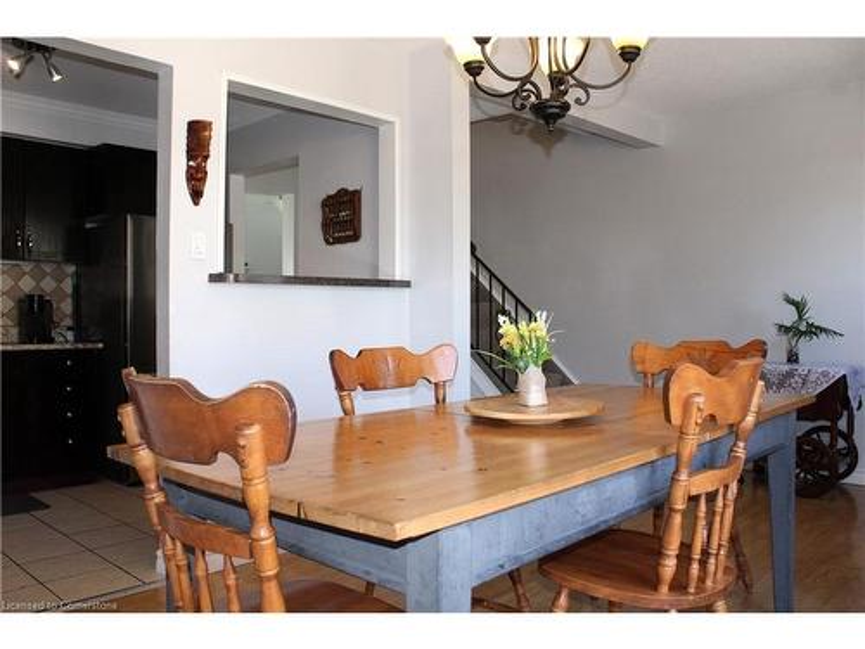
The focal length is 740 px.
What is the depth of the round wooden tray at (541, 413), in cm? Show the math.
Edge pixels: (464, 408), (600, 411)
True size ≈ 35.2 cm
Size in pixels = √((600 - 464)² + (411 - 408)²) = 136 px
Distance = focal length × true size / size in pixels = 740 × 35.2 / 136 = 191.5 cm
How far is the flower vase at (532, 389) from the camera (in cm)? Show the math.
Edge pixels: (532, 365), (532, 407)
True size ≈ 11.4 cm
Size in pixels = 407 - 365 = 42 px
Distance = focal length × true size / size in pixels = 740 × 11.4 / 42 = 200.9 cm
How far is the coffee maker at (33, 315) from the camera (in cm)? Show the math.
Edge pixels: (35, 293), (35, 344)
True size ≈ 33.8 cm
Size in pixels = 344 - 293 = 51 px
Distance = focal length × true size / size in pixels = 740 × 33.8 / 51 = 490.4 cm
